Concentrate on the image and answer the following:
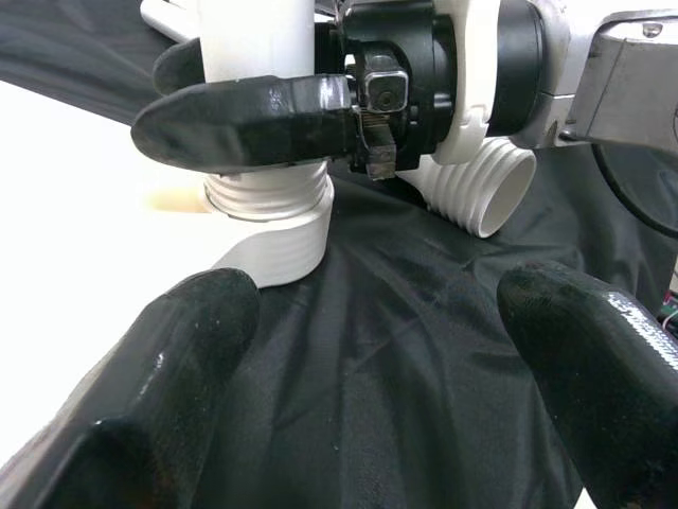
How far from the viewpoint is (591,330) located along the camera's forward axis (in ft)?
0.223

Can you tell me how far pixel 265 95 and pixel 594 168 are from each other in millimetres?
214

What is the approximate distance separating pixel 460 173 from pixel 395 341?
78 mm

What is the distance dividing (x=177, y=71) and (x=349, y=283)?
0.306ft

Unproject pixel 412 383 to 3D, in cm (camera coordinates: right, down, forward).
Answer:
(2.2, 4.2, 13.8)

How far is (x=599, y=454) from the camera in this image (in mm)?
65

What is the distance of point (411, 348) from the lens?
0.485 ft

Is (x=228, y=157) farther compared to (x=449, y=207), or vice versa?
(x=449, y=207)

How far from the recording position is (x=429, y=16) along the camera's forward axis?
0.114 m

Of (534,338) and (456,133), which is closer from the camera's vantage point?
(534,338)

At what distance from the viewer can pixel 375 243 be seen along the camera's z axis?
0.603 ft

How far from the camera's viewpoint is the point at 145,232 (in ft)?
0.455

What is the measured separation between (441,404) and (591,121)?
10.2 centimetres

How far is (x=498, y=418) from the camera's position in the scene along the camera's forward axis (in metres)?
0.134

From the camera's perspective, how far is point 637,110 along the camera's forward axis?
0.131m

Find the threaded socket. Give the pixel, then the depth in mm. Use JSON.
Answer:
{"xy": [270, 229], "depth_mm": 139}

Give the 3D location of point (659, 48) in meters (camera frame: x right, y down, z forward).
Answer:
(0.087, -0.056, 0.120)
